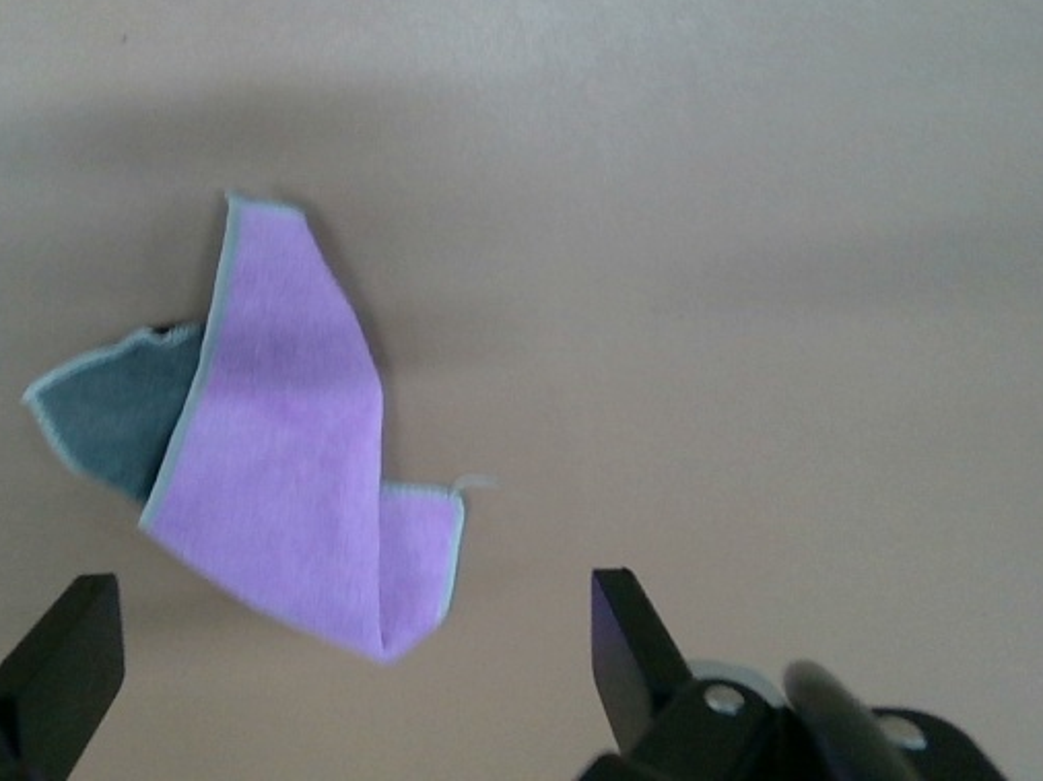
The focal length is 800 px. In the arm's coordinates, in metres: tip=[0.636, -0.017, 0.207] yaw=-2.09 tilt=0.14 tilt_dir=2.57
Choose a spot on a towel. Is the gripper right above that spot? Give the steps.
Towel: at (289, 452)
Where the gripper would land: (385, 300)
Error right in the image ≈ -0.048 m
Error up in the image ≈ -0.073 m
Image right, in the arm's axes = (cos(yaw), sin(yaw)) = (cos(-2.09), sin(-2.09)) = (-0.496, -0.868)
Image up, in the arm's axes = (-sin(yaw), cos(yaw)) = (0.868, -0.496)
Move = error right × image right + error up × image up = -0.048 × (-0.496, -0.868) + (-0.073) × (0.868, -0.496) = (-0.040, 0.078) m
New position = tip + move = (0.636, -0.017) + (-0.040, 0.078) = (0.596, 0.061) m
Length of the move = √((-0.040)² + 0.078²) = 0.088 m
Lined up (within 0.02 m)? 0.088 ≥ 0.02, so no
